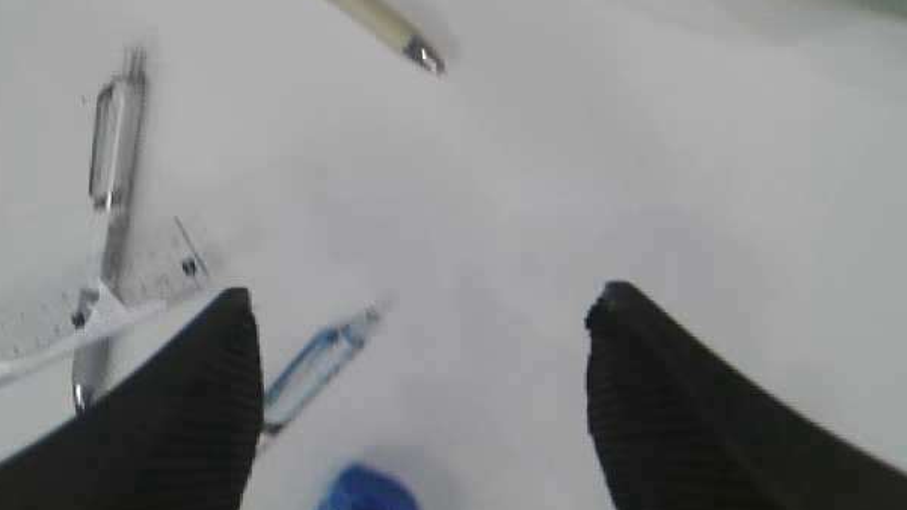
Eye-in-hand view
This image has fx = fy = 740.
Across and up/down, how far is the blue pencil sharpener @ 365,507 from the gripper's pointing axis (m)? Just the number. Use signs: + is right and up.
-0.019, -0.164
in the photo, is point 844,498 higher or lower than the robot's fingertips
lower
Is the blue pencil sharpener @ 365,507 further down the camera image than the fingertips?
yes
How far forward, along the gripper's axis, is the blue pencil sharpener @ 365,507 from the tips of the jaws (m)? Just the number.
0.100
